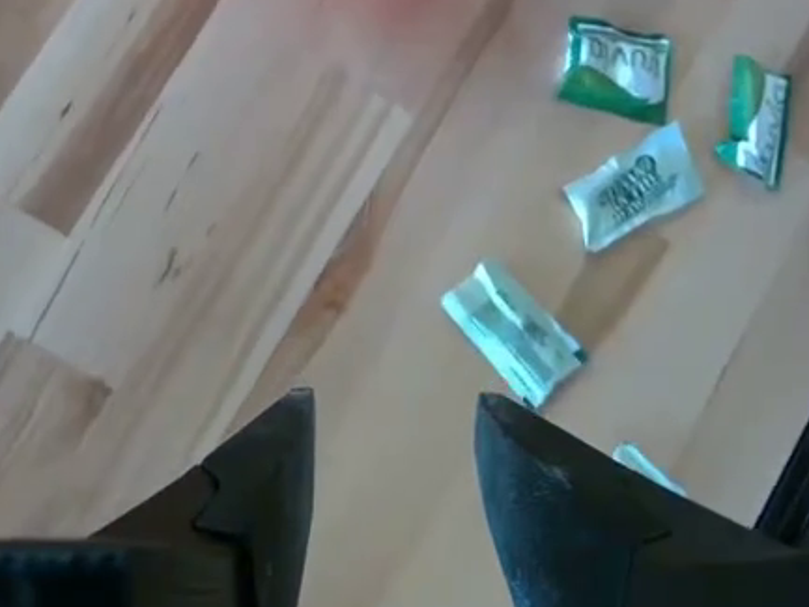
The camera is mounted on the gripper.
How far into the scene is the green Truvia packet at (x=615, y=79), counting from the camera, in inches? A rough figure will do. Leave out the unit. 10
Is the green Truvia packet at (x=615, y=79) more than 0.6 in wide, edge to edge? Yes.
